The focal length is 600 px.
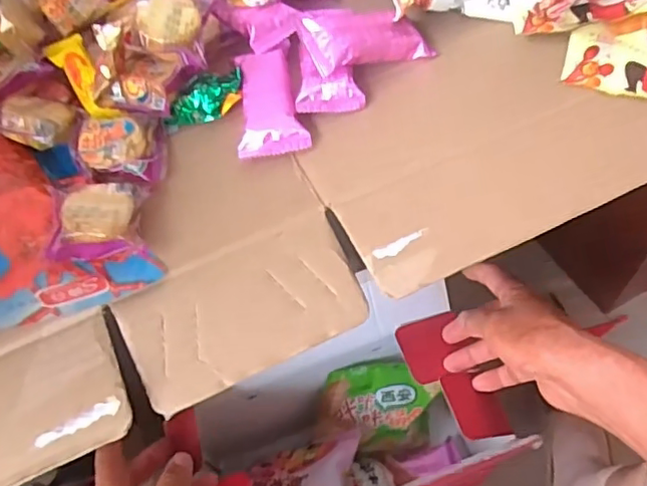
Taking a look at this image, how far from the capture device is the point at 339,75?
0.39m

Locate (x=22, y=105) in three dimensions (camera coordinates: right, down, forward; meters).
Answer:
(-0.194, -0.088, 0.388)

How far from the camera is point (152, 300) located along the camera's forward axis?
13.71 inches

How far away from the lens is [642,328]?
2.662 feet

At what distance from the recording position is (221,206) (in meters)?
0.37

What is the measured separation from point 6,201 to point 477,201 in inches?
10.91

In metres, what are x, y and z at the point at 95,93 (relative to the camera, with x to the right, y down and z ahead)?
(-0.149, -0.098, 0.395)

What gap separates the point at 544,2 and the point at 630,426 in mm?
255

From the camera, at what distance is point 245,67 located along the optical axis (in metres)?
0.41

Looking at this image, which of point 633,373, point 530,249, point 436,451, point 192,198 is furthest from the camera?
point 530,249

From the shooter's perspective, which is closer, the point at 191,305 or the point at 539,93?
the point at 191,305

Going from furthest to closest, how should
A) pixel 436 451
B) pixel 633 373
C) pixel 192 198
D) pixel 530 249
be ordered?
pixel 530 249 → pixel 436 451 → pixel 192 198 → pixel 633 373

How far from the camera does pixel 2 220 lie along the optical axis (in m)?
0.34

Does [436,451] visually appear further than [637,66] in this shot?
Yes

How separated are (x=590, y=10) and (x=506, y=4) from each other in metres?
0.06

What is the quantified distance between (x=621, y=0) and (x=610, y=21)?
0.046 ft

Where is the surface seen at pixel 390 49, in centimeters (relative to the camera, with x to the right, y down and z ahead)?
(4.5, -12.9, 40.3)

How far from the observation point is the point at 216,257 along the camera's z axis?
359 mm

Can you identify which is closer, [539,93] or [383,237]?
[383,237]

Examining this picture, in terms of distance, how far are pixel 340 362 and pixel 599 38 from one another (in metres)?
0.33

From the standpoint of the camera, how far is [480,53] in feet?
1.37

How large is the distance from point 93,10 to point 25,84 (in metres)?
0.07

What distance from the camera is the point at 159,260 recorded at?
1.164 ft
